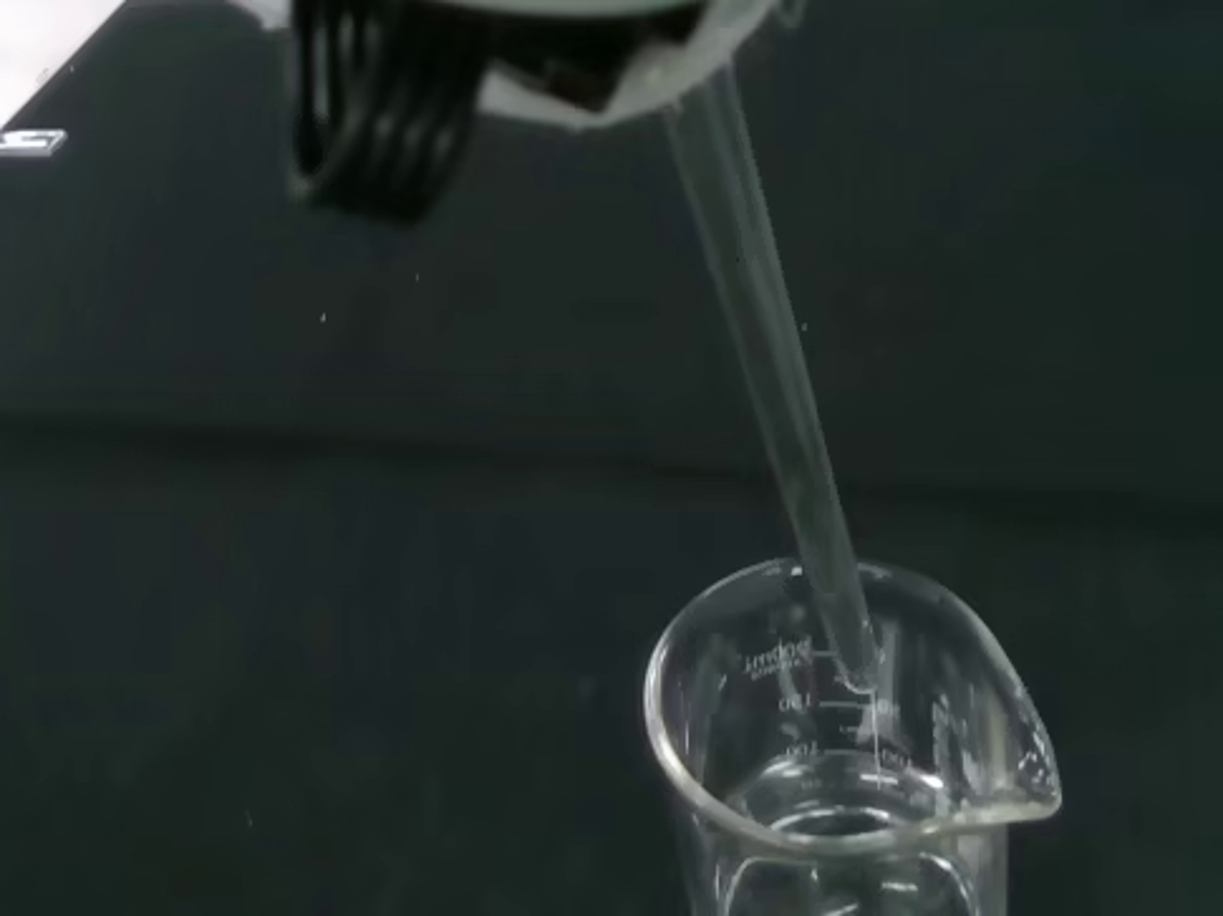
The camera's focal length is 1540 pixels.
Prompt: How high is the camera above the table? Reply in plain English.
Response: It's 33.5 centimeters up.

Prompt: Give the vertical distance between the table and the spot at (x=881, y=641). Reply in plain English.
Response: It's 7.6 centimeters up.

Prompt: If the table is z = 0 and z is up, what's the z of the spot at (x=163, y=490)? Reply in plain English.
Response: Its height is 0.0 centimeters.

